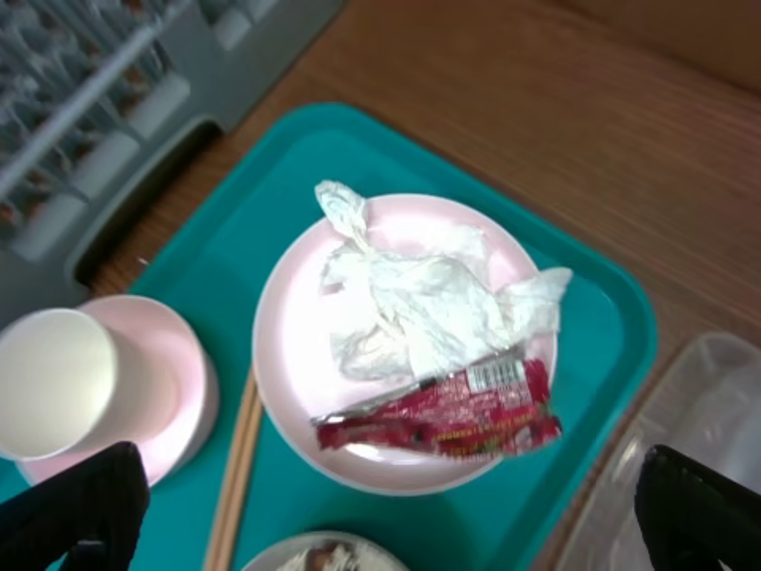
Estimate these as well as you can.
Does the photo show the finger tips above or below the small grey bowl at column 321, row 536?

above

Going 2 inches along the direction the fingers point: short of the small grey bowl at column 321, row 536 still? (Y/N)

Y

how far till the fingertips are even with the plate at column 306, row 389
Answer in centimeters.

19.6

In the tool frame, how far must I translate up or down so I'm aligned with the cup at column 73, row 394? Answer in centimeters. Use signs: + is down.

8.9

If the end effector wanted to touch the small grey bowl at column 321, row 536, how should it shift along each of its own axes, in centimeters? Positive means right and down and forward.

-3.8, 17.0, 12.5

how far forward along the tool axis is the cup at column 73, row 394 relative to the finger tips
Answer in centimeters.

14.2

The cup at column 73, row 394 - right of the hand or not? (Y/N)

N

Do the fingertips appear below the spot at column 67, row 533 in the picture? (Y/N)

N

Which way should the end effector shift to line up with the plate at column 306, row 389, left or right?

left

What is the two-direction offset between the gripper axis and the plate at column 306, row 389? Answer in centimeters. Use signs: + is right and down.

-5.3, 12.5

